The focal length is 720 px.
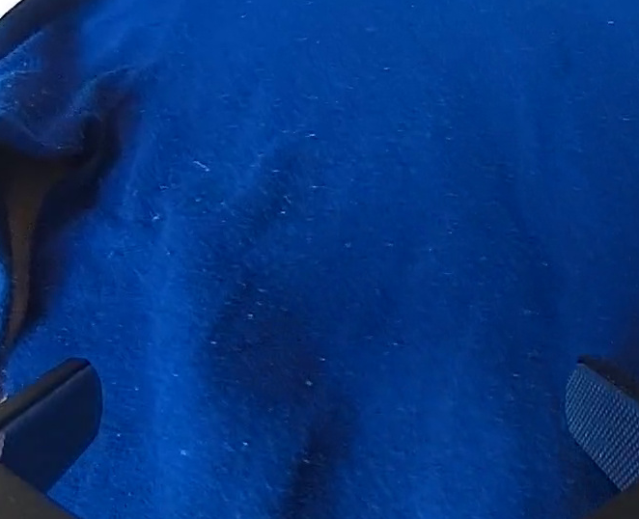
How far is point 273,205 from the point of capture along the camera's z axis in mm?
224

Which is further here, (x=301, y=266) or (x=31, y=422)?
(x=301, y=266)

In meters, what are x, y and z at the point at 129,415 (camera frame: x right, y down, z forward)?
(-0.052, 0.044, 0.193)

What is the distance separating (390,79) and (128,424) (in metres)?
0.147

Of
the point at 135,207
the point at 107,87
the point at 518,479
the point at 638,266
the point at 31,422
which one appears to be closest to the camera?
the point at 31,422

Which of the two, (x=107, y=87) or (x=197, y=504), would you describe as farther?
(x=107, y=87)

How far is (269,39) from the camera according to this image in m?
0.279

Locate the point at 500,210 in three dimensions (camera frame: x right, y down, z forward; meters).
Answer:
(0.053, -0.014, 0.206)

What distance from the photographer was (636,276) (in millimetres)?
183

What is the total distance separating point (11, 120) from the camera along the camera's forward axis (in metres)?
0.224

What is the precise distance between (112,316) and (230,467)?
0.220ft

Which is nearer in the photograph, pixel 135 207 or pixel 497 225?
pixel 497 225

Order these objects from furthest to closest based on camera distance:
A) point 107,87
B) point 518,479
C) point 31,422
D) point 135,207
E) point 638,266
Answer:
point 107,87 > point 135,207 > point 638,266 > point 518,479 > point 31,422

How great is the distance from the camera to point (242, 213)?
224 millimetres

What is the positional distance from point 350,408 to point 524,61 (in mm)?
141

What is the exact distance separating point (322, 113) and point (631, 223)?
110mm

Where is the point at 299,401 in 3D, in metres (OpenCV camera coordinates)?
(-0.005, 0.036, 0.182)

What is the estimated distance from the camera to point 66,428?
12.0 cm

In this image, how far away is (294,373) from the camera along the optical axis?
7.37 inches

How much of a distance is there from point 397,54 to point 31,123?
0.135 meters

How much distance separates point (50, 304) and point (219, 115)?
0.302 feet

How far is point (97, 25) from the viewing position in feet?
1.048

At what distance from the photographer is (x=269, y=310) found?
0.201 meters
